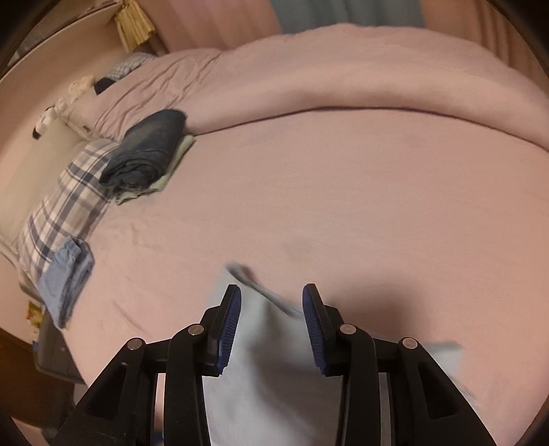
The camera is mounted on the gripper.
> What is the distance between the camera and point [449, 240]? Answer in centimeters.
14.9
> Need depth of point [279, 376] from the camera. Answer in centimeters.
13.4
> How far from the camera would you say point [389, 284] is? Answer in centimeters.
15.3
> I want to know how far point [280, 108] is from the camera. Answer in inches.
14.0
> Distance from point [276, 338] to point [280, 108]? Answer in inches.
15.0
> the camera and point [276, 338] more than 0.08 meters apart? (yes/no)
yes
